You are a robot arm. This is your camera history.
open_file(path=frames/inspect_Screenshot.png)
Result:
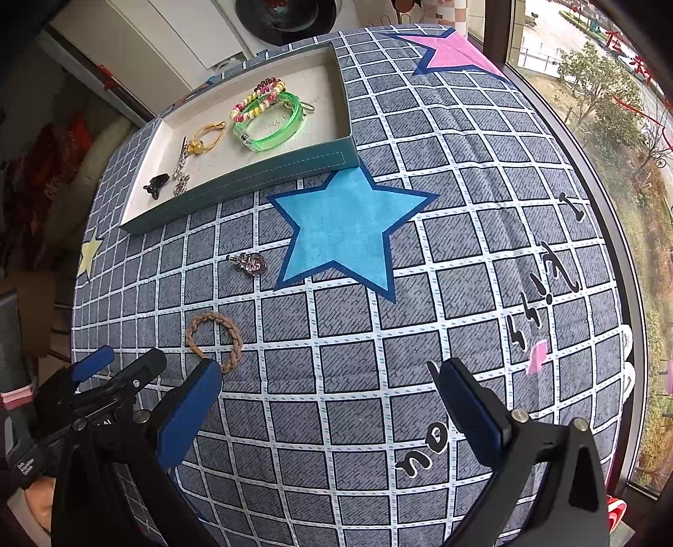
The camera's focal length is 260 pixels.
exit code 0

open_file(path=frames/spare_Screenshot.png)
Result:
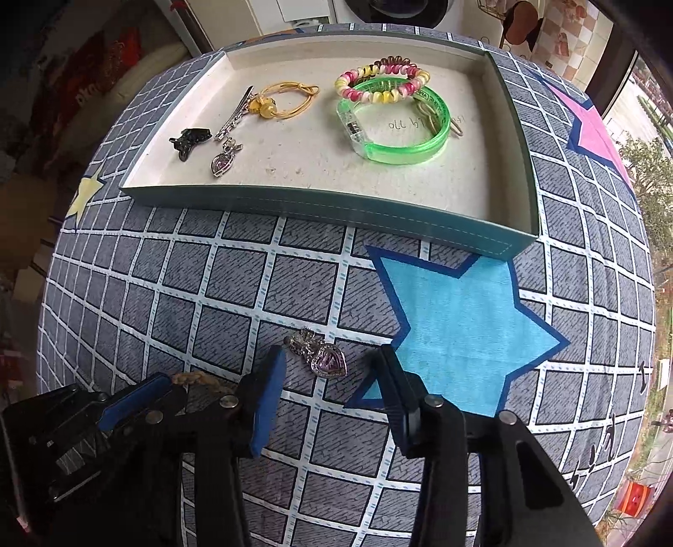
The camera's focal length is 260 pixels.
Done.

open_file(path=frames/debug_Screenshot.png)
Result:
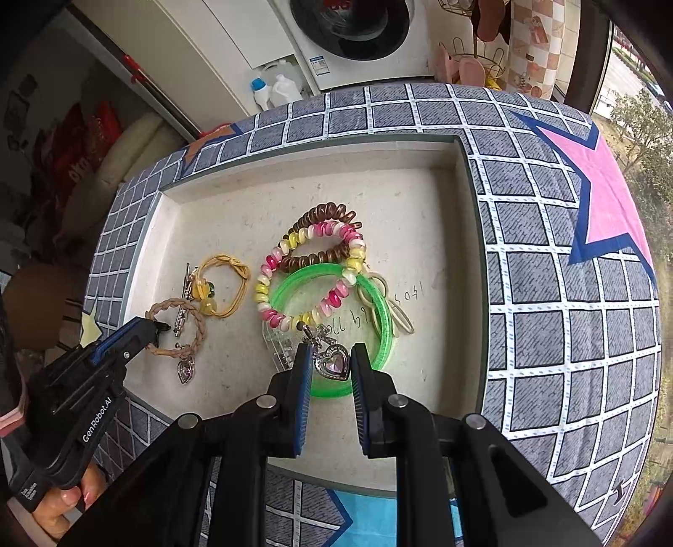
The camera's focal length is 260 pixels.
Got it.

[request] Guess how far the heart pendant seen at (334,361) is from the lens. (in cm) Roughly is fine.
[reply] 13 cm.
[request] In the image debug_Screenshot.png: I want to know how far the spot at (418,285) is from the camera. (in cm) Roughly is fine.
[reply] 15 cm.
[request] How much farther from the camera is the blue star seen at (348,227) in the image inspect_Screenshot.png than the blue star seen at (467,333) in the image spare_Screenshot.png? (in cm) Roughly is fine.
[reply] 7 cm.
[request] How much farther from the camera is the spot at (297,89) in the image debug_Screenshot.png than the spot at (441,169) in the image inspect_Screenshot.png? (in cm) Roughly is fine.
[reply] 79 cm.
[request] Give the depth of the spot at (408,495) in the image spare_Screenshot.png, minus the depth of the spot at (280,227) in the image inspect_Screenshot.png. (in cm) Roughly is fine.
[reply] -10 cm.
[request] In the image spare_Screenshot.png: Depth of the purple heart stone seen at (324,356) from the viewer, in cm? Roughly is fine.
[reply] 13 cm.
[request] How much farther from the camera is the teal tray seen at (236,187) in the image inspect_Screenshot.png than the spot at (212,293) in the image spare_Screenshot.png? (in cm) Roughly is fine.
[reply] 6 cm.
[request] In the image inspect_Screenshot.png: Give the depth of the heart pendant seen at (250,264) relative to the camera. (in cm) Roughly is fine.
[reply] 20 cm.
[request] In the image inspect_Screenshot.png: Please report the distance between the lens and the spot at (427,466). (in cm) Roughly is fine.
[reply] 14 cm.
